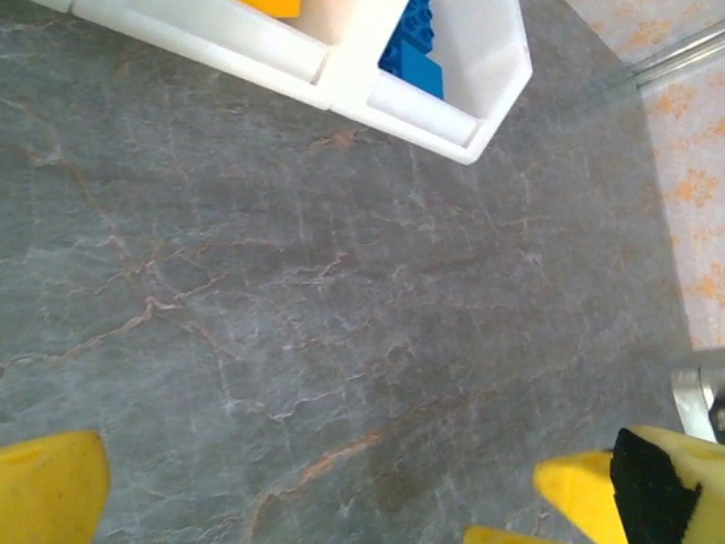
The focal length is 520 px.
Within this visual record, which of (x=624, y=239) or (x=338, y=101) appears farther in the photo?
(x=624, y=239)

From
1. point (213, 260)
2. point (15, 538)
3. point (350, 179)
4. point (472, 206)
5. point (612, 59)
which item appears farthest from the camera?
point (612, 59)

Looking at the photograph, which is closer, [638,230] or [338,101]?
[338,101]

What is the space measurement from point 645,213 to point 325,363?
0.551 meters

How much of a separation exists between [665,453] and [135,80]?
231 mm

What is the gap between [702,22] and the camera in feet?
2.345

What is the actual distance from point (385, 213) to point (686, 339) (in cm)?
52.2

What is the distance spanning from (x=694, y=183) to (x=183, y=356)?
76.2 cm

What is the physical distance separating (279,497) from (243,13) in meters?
0.206

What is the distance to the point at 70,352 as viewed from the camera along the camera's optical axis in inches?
7.12

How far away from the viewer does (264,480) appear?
0.221 meters

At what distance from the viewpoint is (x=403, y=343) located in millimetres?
299

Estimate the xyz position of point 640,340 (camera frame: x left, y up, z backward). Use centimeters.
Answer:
(-28.7, -7.1, -54.0)

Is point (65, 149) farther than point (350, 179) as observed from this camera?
No

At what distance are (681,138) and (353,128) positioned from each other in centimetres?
65.3

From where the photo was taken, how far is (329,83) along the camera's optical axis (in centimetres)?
24.9

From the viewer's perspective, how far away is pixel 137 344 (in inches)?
7.77

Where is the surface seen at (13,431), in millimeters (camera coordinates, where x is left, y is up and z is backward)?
(114, -52, -165)

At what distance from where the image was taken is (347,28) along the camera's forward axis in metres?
0.246

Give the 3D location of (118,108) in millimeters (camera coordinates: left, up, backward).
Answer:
(103, 69, -213)

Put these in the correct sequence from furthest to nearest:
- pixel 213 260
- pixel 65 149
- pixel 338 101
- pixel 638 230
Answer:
pixel 638 230 → pixel 338 101 → pixel 213 260 → pixel 65 149

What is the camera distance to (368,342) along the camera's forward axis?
0.919 ft

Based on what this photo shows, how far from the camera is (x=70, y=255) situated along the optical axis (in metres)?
0.188
